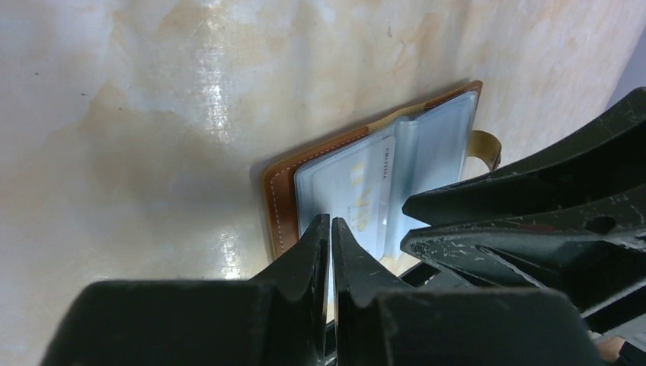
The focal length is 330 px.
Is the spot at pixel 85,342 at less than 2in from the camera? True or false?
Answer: true
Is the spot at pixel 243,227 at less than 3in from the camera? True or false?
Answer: false
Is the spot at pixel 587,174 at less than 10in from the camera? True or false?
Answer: true
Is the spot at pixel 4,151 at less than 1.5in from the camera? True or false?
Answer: false
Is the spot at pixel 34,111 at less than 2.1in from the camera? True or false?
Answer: false
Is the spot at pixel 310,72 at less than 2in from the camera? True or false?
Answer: false
